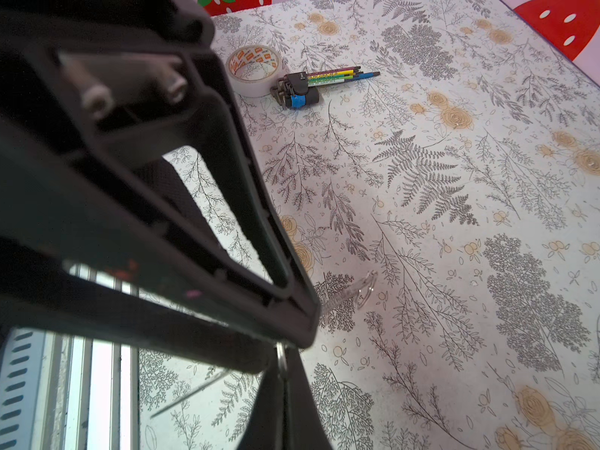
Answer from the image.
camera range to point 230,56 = 0.402 meters
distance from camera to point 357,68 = 0.405 meters
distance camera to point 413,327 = 0.269 meters
